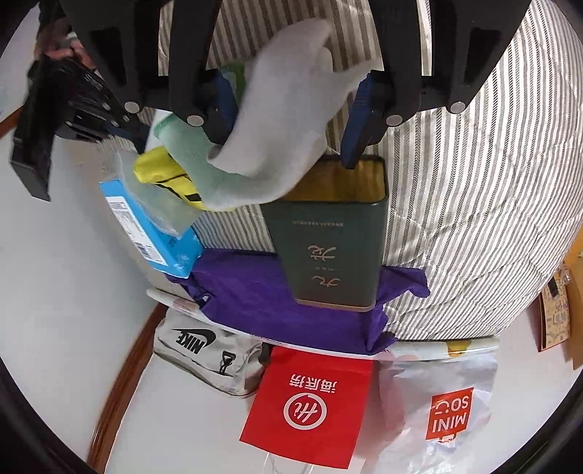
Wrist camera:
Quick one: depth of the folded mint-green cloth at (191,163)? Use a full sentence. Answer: From the viewpoint of this photo, the folded mint-green cloth at (191,163) is 0.116 m away.
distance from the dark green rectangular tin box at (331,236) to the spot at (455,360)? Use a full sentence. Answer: A straight line from the dark green rectangular tin box at (331,236) to the spot at (455,360) would be 0.385 m long.
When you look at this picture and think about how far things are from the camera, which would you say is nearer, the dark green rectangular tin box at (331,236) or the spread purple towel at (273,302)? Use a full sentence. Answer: In the comparison between the dark green rectangular tin box at (331,236) and the spread purple towel at (273,302), the closer to the camera is the dark green rectangular tin box.
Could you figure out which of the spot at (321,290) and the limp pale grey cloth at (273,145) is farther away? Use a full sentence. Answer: Seen from the camera, of the spot at (321,290) and the limp pale grey cloth at (273,145) the further one is the spot at (321,290).
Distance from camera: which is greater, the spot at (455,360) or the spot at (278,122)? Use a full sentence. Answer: Out of the spot at (455,360) and the spot at (278,122), the one further from the camera is the spot at (455,360).
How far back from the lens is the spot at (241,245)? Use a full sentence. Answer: From the lens, the spot at (241,245) is about 0.277 m away.
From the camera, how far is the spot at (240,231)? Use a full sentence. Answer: The spot at (240,231) sits 0.260 m from the camera.
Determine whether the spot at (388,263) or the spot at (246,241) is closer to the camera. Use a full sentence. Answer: Comparing the spot at (388,263) and the spot at (246,241), the smaller distance from the camera belongs to the spot at (388,263).
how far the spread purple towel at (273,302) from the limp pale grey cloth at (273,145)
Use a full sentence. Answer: From the spread purple towel at (273,302) to the limp pale grey cloth at (273,145) it is 0.293 m.
